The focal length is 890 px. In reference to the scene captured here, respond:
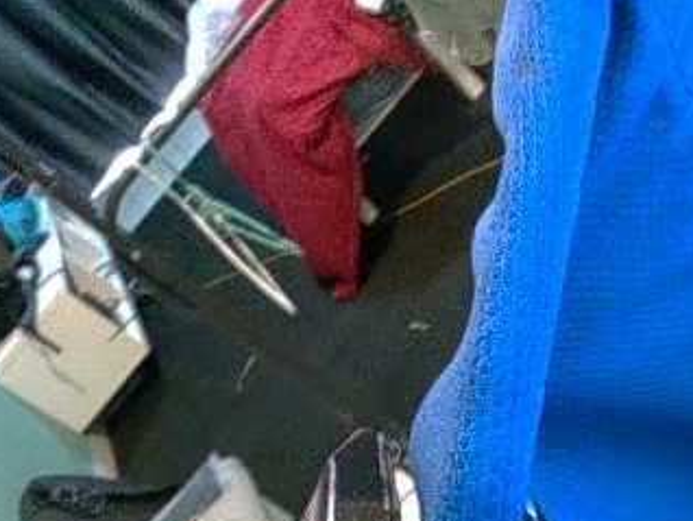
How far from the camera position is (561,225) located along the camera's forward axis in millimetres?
77

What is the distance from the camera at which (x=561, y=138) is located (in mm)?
80

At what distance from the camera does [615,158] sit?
4.09 inches

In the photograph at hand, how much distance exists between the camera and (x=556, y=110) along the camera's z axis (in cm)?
8.1

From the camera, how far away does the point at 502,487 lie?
0.231ft

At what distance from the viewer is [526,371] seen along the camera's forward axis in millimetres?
74

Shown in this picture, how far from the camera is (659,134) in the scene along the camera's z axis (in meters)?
0.10

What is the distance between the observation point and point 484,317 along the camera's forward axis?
3.01 inches

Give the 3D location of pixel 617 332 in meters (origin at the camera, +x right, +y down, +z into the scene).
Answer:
(0.034, 0.009, 0.110)

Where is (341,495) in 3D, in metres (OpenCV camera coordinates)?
(-0.001, 0.022, 0.082)

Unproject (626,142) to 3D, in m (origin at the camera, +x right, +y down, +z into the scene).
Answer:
(0.032, -0.013, 0.103)

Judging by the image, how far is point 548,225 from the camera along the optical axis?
0.252ft
